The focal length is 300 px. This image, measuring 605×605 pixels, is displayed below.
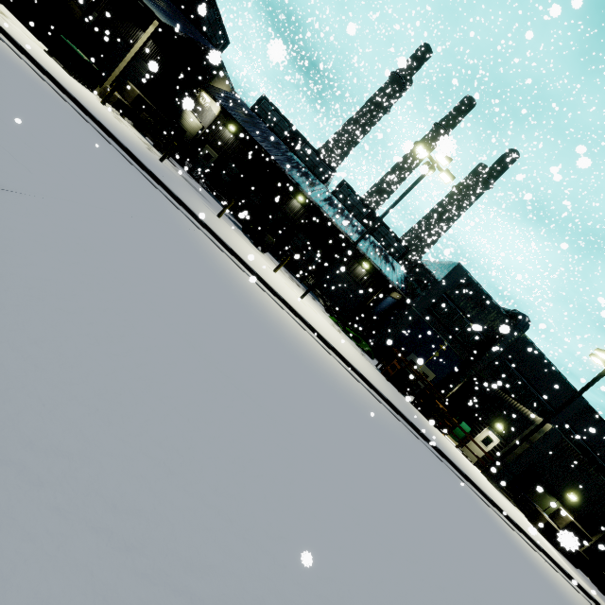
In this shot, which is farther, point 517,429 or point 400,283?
point 400,283

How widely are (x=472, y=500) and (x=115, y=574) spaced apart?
13.4 metres

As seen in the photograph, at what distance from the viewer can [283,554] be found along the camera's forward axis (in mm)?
2695

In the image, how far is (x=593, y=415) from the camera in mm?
26438

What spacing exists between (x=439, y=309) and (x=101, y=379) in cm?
2582

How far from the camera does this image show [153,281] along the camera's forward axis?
16.1 ft

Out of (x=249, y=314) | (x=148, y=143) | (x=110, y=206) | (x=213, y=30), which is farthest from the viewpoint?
(x=213, y=30)

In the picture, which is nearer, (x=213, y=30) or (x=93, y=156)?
(x=93, y=156)

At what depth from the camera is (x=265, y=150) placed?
23.8 m

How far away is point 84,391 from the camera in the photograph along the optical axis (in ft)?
7.95

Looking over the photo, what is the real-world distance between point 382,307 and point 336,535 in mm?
28150

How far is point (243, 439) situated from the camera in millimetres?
3527

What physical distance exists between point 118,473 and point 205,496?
75 cm

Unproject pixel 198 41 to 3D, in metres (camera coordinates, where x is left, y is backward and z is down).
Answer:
(7.01, -20.50, -17.71)

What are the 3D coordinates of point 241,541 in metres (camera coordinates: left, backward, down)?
(0.50, -2.47, 1.95)

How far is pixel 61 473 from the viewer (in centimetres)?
187

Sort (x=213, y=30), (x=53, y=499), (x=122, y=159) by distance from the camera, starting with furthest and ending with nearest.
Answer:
(x=213, y=30) > (x=122, y=159) > (x=53, y=499)

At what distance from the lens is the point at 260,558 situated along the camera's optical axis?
2.48m

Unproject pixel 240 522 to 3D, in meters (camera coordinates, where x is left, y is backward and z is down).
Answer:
(0.53, -2.60, 1.89)

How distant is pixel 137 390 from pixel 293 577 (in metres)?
2.14

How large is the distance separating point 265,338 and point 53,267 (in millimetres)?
4397

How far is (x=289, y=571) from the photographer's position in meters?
2.61
